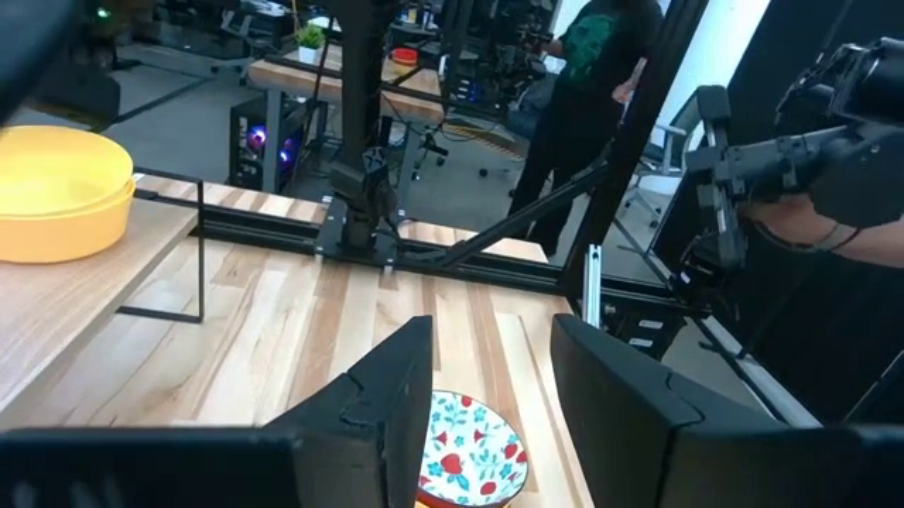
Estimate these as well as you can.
<question>distance left right from fingers to the yellow top bowl located at (64,164)? A rough figure will do.</question>
<answer>13in left</answer>
<question>What is the projected distance from the fingertips to the yellow top bowl located at (64,164) along the approach direction? A rough figure will do.</question>
<answer>11in</answer>
